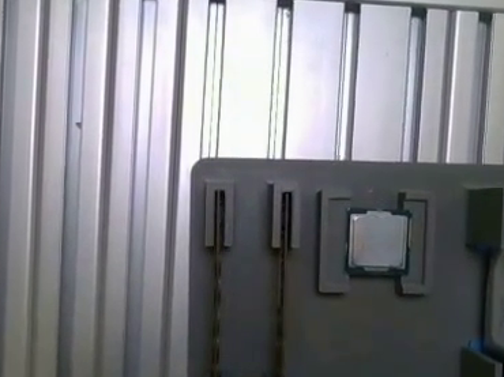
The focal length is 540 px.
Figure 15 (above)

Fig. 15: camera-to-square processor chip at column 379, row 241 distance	0.299 m.
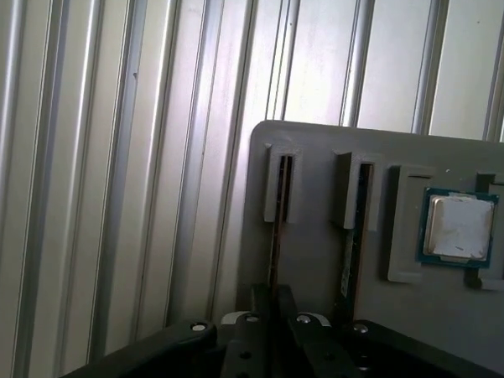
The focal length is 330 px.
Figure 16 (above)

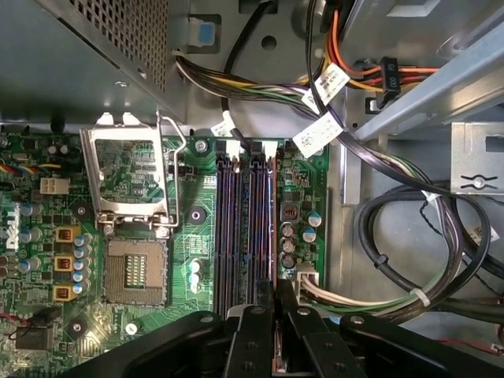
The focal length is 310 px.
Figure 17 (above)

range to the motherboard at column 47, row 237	0.200 m.
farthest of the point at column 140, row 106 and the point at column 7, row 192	The point at column 7, row 192.
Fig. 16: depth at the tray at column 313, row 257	0.170 m.
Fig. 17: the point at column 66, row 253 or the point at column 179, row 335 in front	The point at column 179, row 335.
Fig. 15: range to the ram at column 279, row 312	0.302 m.
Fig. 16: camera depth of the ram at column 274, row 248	0.164 m.
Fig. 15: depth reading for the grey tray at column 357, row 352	0.307 m.
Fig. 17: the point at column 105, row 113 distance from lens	0.172 m.
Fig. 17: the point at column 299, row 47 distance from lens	0.203 m.
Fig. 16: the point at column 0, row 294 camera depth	0.173 m.
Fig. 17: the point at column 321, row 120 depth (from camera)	0.160 m.
